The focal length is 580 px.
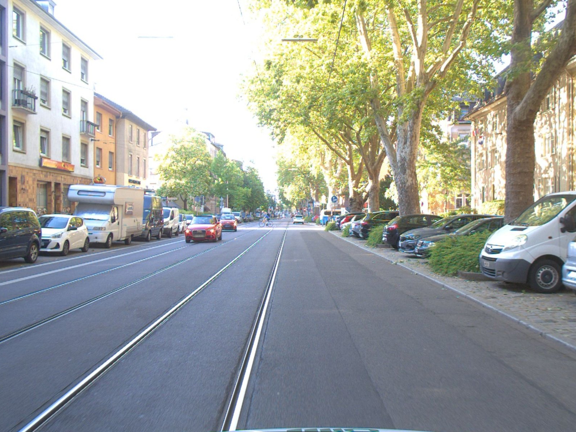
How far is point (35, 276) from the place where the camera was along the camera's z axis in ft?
48.7

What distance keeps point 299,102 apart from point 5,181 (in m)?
21.2

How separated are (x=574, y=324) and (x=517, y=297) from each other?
92.4 inches

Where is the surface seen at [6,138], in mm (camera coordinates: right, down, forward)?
(-15383, -4029, 32133)

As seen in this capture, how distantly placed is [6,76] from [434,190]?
51.2m

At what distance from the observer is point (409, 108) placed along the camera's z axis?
84.1ft

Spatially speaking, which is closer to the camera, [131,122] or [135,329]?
[135,329]

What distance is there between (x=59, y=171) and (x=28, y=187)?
4677 millimetres

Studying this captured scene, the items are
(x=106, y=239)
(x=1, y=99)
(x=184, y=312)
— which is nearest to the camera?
(x=184, y=312)

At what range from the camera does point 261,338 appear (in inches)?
281

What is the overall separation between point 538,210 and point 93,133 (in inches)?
1615

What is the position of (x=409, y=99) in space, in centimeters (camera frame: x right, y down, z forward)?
(549, -504, 2621)

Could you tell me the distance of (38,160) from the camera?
36.7m

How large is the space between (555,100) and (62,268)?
32.9 metres

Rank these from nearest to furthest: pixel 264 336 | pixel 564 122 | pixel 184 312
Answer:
pixel 264 336 < pixel 184 312 < pixel 564 122

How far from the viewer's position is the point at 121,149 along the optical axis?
5273cm

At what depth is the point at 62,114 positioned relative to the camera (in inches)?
1595

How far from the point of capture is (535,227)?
438 inches

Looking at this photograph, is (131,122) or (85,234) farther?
(131,122)

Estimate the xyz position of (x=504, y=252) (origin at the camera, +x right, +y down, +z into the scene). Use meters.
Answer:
(4.34, 0.69, 11.56)

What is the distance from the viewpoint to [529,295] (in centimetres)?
1070

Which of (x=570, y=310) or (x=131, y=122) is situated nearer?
(x=570, y=310)

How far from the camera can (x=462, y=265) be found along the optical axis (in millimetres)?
13976
